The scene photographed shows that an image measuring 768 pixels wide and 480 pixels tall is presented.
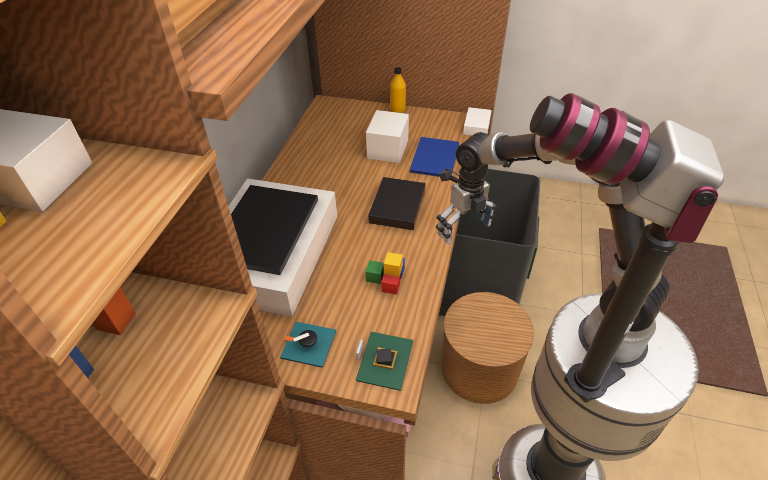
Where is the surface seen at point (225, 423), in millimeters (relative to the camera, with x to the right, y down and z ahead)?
(-433, 501, 1449)

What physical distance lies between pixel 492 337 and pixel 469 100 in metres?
1.176

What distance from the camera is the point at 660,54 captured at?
9.172 ft

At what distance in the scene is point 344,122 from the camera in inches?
101.10

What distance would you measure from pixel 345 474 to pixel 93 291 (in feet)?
4.792

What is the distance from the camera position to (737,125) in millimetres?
2961

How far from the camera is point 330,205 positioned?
6.505ft

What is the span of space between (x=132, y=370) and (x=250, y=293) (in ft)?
0.935

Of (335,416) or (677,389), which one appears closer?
(677,389)

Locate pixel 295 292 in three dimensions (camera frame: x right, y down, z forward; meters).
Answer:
(-0.293, 0.174, 1.753)

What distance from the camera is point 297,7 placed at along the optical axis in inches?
42.33

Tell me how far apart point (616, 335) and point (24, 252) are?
103.1cm

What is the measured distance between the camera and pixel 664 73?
9.380ft

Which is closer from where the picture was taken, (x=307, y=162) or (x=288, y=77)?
(x=307, y=162)

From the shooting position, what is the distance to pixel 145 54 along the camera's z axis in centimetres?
81.0

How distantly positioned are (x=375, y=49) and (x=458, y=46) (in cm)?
40.3

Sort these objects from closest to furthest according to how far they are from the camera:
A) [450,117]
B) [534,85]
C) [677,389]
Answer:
[677,389], [450,117], [534,85]

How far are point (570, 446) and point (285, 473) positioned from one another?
0.922 m

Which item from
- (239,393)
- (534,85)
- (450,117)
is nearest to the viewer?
(239,393)

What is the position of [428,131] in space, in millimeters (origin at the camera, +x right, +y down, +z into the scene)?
(210, -512, 2505)

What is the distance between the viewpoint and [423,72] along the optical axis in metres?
2.594

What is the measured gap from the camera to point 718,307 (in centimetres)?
273.8

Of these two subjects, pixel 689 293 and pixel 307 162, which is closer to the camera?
pixel 307 162
